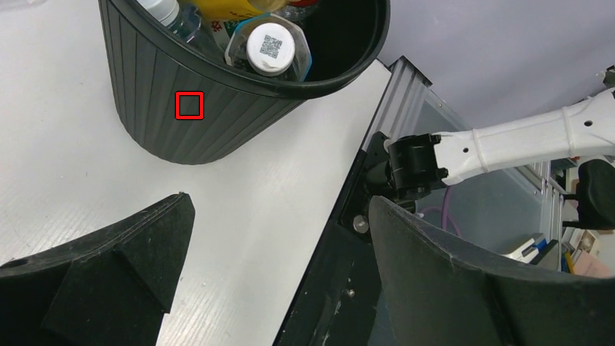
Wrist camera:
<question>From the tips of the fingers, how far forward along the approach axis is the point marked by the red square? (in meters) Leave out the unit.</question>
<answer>0.115</answer>
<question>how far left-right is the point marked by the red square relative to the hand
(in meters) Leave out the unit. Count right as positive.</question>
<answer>-0.074</answer>
